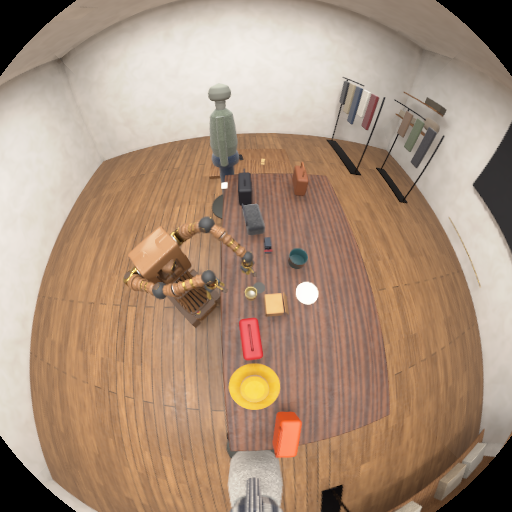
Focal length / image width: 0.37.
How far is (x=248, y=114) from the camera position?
3.708 meters

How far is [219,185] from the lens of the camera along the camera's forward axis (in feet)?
10.100

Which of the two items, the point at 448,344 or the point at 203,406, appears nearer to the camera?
the point at 203,406

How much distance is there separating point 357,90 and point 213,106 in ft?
10.662

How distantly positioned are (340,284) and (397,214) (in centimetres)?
279.1

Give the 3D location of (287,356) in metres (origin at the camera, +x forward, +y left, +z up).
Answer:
(1.138, -0.213, -0.680)

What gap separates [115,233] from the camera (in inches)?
101.48

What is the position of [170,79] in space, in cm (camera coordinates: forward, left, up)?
(257.3, 191.5, 395.4)

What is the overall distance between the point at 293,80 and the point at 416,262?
4.546 metres

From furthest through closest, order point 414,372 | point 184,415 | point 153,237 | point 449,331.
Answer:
point 449,331 → point 414,372 → point 184,415 → point 153,237

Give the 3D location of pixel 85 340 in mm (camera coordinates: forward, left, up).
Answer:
(1695, 2418, -1198)

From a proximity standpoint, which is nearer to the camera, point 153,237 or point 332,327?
point 153,237

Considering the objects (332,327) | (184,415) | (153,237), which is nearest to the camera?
(153,237)

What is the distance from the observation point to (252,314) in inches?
50.53

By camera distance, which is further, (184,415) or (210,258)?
(210,258)

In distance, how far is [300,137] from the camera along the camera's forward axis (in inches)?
163.43

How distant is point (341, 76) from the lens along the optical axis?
8.708 ft

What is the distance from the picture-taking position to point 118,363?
1.631m

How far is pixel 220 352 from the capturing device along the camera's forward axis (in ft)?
5.974

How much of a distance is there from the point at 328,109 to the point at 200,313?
5239 mm

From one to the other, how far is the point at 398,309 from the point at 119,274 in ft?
13.102

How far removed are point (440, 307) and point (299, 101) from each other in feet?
17.138

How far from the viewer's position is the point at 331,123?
12.753ft
